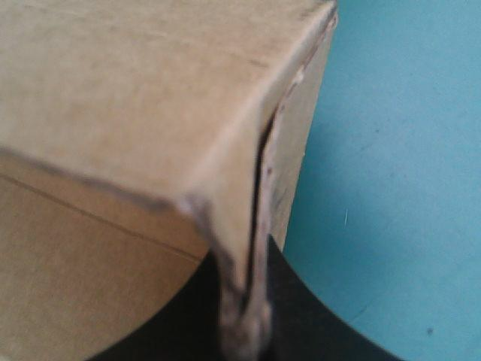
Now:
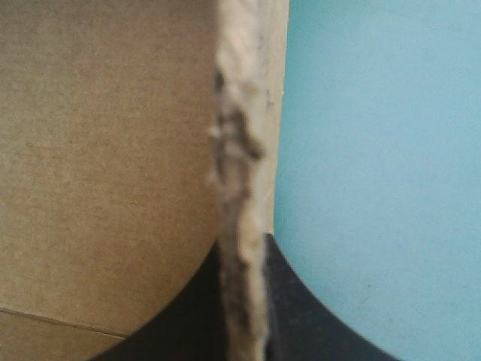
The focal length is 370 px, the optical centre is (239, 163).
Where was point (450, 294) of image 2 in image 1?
[472, 137]
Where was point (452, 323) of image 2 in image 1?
[461, 172]
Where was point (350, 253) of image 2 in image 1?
[353, 66]
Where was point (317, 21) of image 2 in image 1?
out of view
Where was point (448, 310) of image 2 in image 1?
[461, 155]
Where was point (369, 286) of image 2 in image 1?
[364, 110]
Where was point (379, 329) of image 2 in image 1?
[360, 161]
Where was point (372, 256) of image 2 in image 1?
[381, 74]
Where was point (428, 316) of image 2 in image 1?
[430, 157]
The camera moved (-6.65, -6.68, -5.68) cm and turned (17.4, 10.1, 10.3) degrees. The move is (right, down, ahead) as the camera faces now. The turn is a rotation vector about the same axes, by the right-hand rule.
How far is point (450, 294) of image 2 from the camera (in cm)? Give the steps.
Same point in image 1: (472, 137)
Lens distortion: small
Without the rotation = (472, 137) rotated by (-17.4, -10.1, -10.3) degrees = (393, 215)
Shift in y = 215 - 294 = -79 px
Pixels from centre = 215 - 163 = 52 px
Depth = (focal length × move down - pixels from centre × move ahead) / shift = (370 × (-6.68) - 52 × (-5.68)) / (-79) = (-2471.6 - (-295.36)) / (-79) = -2176.24 / (-79) = 27.5 cm
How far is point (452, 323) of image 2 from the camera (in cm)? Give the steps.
Same point in image 1: (461, 172)
Lens distortion: small
Without the rotation = (461, 172) rotated by (-17.4, -10.1, -10.3) degrees = (394, 249)
Shift in y = 249 - 323 = -74 px
Pixels from centre = 249 - 163 = 86 px
Depth = (focal length × move down - pixels from centre × move ahead) / shift = (370 × (-6.68) - 86 × (-5.68)) / (-74) = (-2471.6 - (-488.48)) / (-74) = -1983.12 / (-74) = 26.8 cm
